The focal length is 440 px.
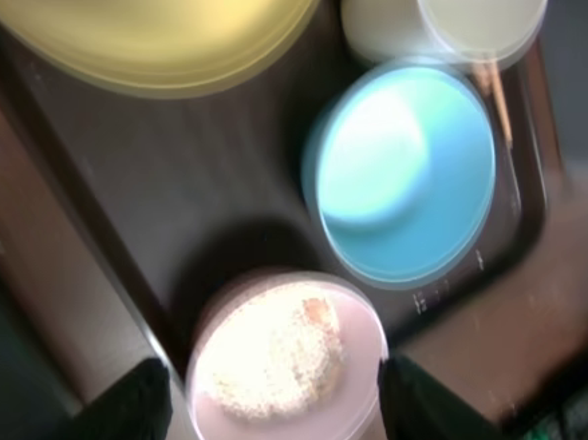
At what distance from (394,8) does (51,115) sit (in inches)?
6.78

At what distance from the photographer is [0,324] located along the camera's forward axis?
0.714 feet

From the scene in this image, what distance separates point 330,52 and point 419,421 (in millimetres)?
231

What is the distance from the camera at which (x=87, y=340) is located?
0.779ft

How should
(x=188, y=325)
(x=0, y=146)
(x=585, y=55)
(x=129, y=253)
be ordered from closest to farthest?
(x=0, y=146) → (x=129, y=253) → (x=188, y=325) → (x=585, y=55)

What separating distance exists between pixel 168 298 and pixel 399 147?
176 millimetres

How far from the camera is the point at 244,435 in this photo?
0.869 ft

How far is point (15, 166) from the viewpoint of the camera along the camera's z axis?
0.678ft

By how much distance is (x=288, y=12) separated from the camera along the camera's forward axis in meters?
0.231

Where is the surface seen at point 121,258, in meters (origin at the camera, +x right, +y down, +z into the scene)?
(-0.096, 0.022, 0.236)

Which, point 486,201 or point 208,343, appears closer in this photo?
point 208,343

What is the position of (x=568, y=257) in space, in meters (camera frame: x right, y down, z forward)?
(0.240, 0.033, 0.392)

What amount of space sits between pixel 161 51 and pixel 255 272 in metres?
0.137

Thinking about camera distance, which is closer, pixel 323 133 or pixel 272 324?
pixel 323 133

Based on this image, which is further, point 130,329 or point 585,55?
point 585,55

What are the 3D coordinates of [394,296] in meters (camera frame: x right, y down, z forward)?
(0.072, 0.055, 0.319)

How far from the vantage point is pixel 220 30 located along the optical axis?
23.1cm

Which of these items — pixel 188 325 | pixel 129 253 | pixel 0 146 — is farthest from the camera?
pixel 188 325

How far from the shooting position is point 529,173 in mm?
339

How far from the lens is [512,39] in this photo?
21.0 cm

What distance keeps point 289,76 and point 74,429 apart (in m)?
0.227

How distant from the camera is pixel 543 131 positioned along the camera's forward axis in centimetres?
34.9

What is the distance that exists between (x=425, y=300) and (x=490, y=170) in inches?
4.44
